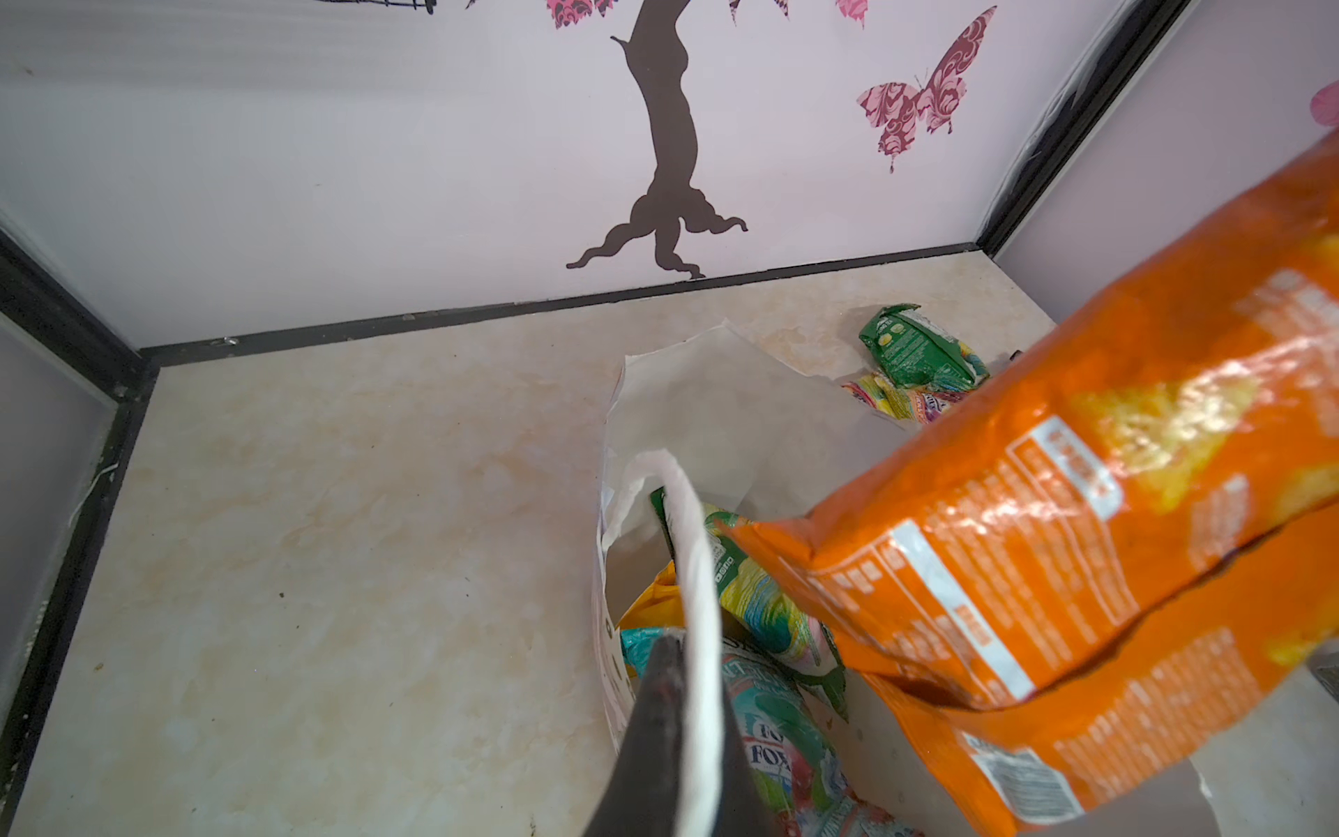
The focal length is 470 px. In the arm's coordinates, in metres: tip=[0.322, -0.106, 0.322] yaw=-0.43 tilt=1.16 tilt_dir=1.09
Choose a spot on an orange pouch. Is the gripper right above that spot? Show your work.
Orange pouch: at (978, 568)
Spot straight below the gripper: (622, 771)
Error right in the picture ≈ 0.050 m
Error up in the picture ≈ 0.010 m
Picture right, in the arm's axes = (cos(yaw), sin(yaw)) = (cos(-0.43), sin(-0.43)) = (0.909, -0.417)
Picture up, in the arm's axes = (-sin(yaw), cos(yaw)) = (0.417, 0.909)
Move = error right × picture right + error up × picture up = 0.050 × (0.909, -0.417) + 0.010 × (0.417, 0.909) = (0.050, -0.012) m
New position = tip + move = (0.322, -0.106) + (0.050, -0.012) = (0.372, -0.118) m
Distance to move = √(0.050² + (-0.012)²) = 0.051 m
Lined up (within 0.02 m)? 0.051 ≥ 0.02, so no
